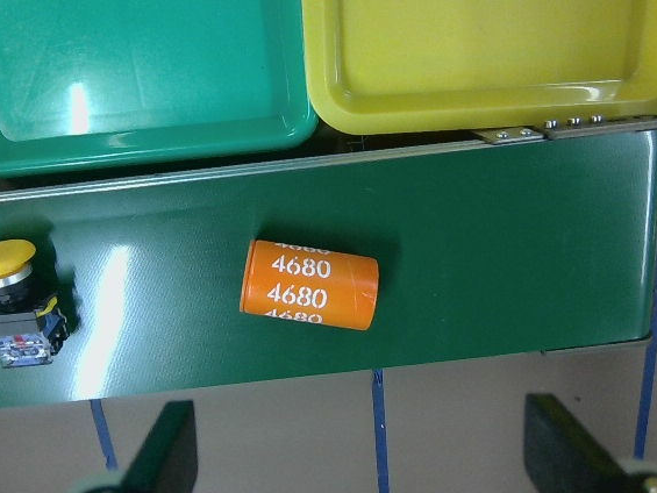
**Question:** Would a person facing the camera see the orange cylinder near 305,284 to the left of the yellow button near 0,259?
**Answer:** yes

**Question:** To make the yellow button near 0,259's bounding box enclose the orange cylinder near 305,284 as well, do you extend it on the right or left side?
**Answer:** right

